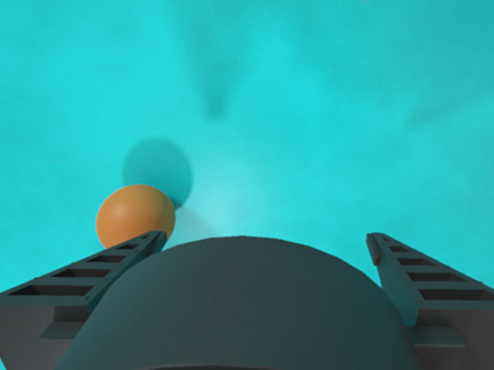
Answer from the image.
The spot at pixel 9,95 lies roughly 14.6 centimetres from the fingertips.
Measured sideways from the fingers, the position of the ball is 6.2 centimetres to the left.
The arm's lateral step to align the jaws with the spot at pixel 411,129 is 6.9 centimetres to the right.
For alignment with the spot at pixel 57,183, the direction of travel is left.
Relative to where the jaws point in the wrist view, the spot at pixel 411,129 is 3.4 centimetres up.
